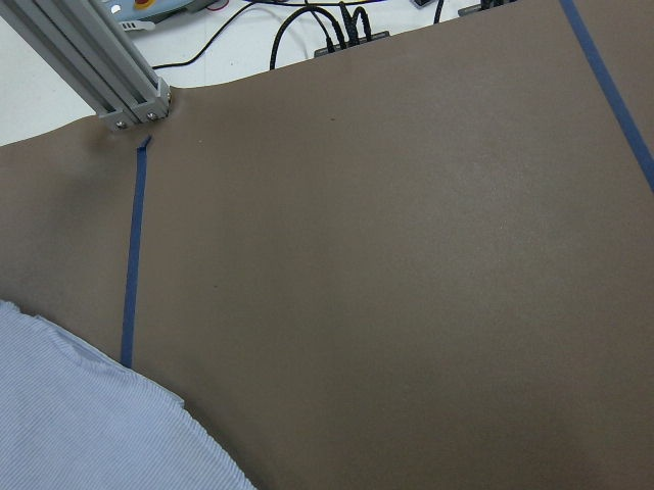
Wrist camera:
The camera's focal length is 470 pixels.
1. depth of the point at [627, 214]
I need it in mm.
317 mm.
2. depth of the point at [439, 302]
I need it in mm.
321 mm.
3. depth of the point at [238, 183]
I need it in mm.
408 mm.
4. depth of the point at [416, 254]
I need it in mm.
340 mm.
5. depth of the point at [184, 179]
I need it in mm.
424 mm.
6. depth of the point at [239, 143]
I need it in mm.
427 mm.
